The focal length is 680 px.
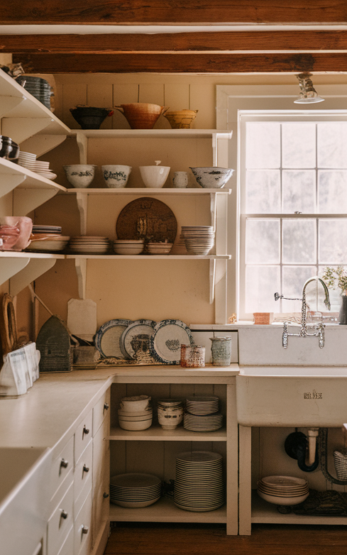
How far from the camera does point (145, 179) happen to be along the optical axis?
417cm

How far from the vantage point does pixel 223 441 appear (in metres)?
4.46

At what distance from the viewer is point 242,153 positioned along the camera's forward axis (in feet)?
14.9

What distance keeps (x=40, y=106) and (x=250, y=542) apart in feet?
8.68

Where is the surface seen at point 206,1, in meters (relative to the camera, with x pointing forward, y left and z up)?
(3.18, -0.16, 1.29)

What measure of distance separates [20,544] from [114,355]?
2614 millimetres

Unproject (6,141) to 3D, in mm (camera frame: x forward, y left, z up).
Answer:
(2705, 669, 543)

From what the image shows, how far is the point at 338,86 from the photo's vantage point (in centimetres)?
441

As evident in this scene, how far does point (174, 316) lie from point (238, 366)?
1.77 ft

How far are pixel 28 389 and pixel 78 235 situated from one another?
1.26 metres

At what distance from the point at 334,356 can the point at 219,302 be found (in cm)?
80

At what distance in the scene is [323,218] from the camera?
179 inches

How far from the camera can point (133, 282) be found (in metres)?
4.47

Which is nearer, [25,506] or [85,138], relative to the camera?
[25,506]

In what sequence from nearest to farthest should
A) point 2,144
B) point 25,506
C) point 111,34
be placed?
point 25,506
point 2,144
point 111,34

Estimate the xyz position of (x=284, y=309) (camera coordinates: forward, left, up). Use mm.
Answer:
(4543, -738, -214)

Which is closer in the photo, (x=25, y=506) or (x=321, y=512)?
(x=25, y=506)

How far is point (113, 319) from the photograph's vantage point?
4443 mm

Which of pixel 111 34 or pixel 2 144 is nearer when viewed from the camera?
pixel 2 144

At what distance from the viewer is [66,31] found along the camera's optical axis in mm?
3631

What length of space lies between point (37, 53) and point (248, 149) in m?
1.49

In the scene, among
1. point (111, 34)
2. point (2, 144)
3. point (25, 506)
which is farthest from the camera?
point (111, 34)

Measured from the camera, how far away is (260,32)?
362 centimetres
